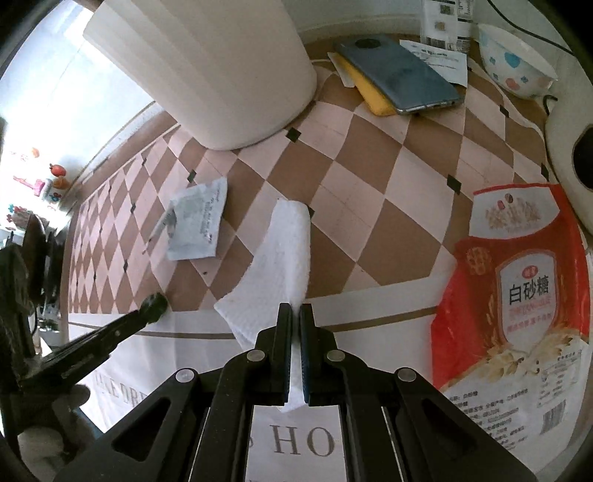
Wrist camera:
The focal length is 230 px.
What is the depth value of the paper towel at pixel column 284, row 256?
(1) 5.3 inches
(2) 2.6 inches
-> (1) 5.3 inches
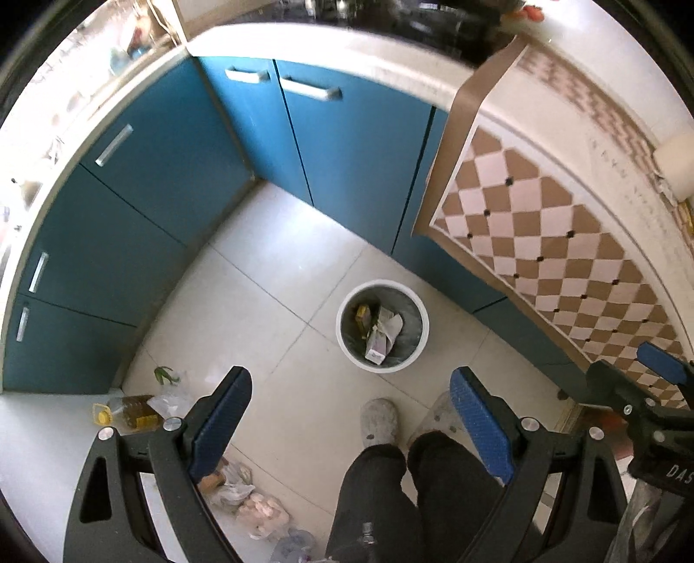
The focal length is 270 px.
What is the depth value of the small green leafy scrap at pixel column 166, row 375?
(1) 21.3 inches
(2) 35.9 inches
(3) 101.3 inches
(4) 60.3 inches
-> (2) 35.9 inches
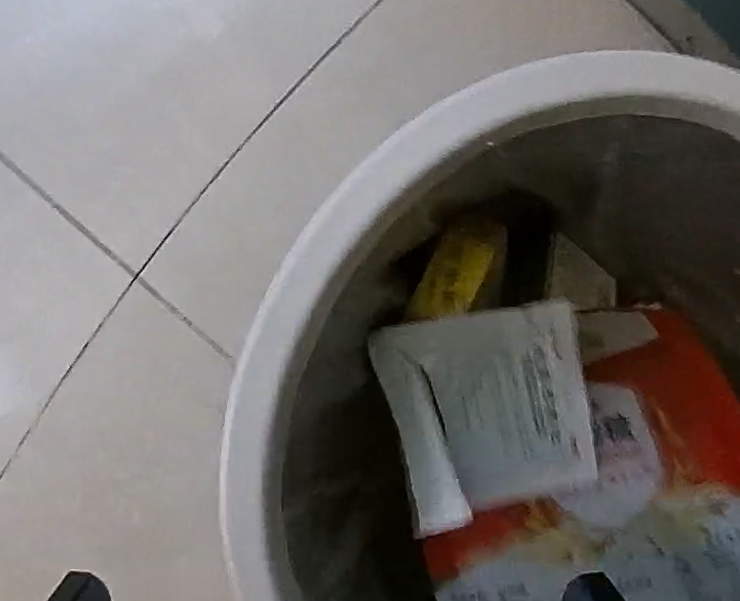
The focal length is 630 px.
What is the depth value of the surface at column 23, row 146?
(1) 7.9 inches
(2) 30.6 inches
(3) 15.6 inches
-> (3) 15.6 inches
